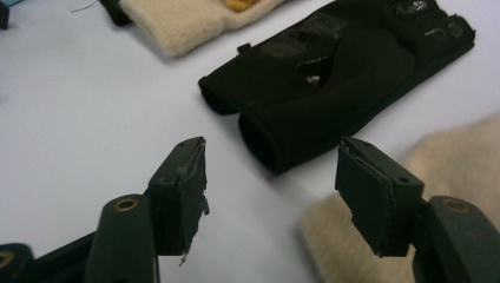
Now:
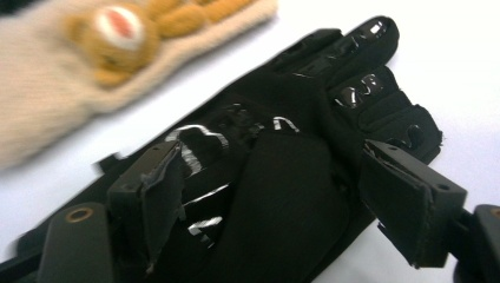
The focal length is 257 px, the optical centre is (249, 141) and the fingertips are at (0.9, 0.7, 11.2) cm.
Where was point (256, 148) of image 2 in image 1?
[344, 37]
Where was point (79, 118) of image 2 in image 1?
[219, 29]
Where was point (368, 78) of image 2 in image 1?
[417, 3]
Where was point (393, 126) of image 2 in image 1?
[439, 22]
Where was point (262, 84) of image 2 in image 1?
[341, 8]
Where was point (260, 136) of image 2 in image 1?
[345, 33]
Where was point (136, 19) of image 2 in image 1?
out of view
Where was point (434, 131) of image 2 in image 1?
[469, 30]
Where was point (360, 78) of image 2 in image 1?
[412, 2]
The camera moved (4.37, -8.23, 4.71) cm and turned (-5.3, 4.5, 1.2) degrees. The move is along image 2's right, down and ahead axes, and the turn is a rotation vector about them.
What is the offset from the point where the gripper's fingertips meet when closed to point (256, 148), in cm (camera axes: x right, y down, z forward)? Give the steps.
Match in image 1: (344, 37)
Lens distortion: small
Without the rotation = (344, 37) rotated by (5.3, -4.5, -1.2) degrees = (323, 9)
Parallax in y = 9 - 148 = -139 px
Pixels from centre = 9 - 141 = -132 px
Depth = (focal length · move down - pixels from centre · move ahead) / parallax = (257 · (-8.23) - (-132) · 4.71) / (-139) = (-2115.11 - (-621.72)) / (-139) = -1493.39 / (-139) = 10.7 cm
Right of the camera = (x - centre x) · depth / focal length = (256 - 249) · 10.7 / 257 = 0.3 cm
Down from the camera = (y - centre y) · depth / focal length = (148 - 141) · 10.7 / 257 = 0.3 cm
Offset = (right, down, depth) - fingertips = (0.3, 0.3, 10.7) - (0.9, 0.7, 11.2) = (-0.6, -0.4, -0.5) cm
Between the fingers? yes
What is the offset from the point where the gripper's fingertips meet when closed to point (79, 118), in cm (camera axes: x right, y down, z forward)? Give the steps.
Match in image 1: (219, 29)
Lens distortion: small
Without the rotation = (219, 29) rotated by (5.3, -4.5, -1.2) degrees = (194, -1)
Parallax in y = -1 - 118 = -119 px
Pixels from centre = -1 - 141 = -142 px
Depth = (focal length · move down - pixels from centre · move ahead) / parallax = (257 · (-8.23) - (-142) · 4.71) / (-119) = (-2115.11 - (-668.82)) / (-119) = -1446.29 / (-119) = 12.2 cm
Right of the camera = (x - centre x) · depth / focal length = (79 - 249) · 12.2 / 257 = -8.1 cm
Down from the camera = (y - centre y) · depth / focal length = (118 - 141) · 12.2 / 257 = -1.1 cm
Offset = (right, down, depth) - fingertips = (-8.1, -1.1, 12.2) - (0.9, 0.7, 11.2) = (-9.0, -1.8, 1.0) cm
Between the fingers? no
